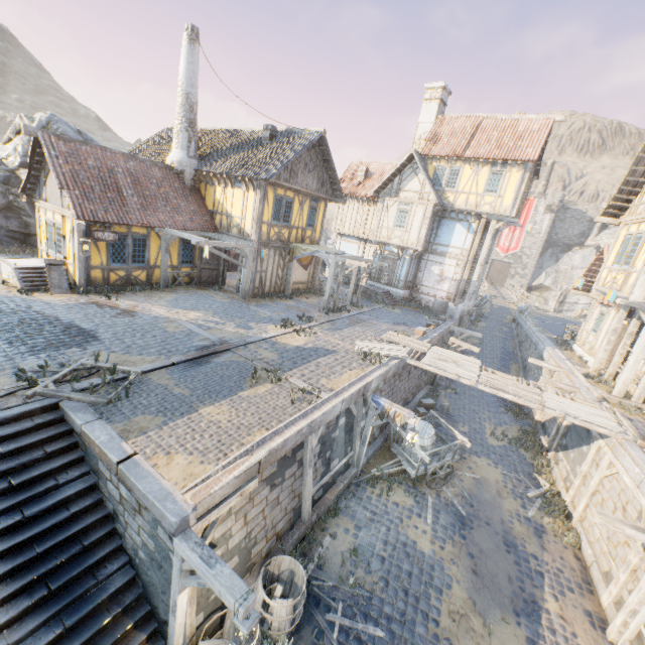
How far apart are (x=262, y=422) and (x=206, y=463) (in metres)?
1.67

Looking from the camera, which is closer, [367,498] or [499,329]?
[367,498]

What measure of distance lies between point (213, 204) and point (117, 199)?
4.71m

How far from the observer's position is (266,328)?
43.9ft

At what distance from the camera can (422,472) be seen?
10.7m

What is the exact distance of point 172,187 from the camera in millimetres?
16375

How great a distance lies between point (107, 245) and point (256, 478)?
486 inches

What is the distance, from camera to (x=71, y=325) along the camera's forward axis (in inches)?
403

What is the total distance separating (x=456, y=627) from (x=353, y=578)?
239 centimetres

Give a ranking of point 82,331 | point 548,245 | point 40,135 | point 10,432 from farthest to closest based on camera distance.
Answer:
point 548,245, point 40,135, point 82,331, point 10,432

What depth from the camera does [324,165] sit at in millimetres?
18219

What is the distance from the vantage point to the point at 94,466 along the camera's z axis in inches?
250

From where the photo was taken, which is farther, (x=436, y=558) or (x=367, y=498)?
(x=367, y=498)

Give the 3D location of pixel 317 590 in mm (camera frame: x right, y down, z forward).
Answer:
(-103, 6061, 7305)

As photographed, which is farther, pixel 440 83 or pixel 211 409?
pixel 440 83

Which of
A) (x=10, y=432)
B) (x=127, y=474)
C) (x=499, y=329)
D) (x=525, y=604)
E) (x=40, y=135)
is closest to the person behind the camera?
(x=127, y=474)

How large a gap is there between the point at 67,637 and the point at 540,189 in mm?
59937

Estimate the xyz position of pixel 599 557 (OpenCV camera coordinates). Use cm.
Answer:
(777, 661, 906)

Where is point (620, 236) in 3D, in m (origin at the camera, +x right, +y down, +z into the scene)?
(12.94, -3.74, 14.02)

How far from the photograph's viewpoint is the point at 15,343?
8.60 metres

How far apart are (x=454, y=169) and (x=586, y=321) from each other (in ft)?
40.6

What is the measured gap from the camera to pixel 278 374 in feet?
31.9

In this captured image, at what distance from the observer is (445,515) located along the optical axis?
10039mm
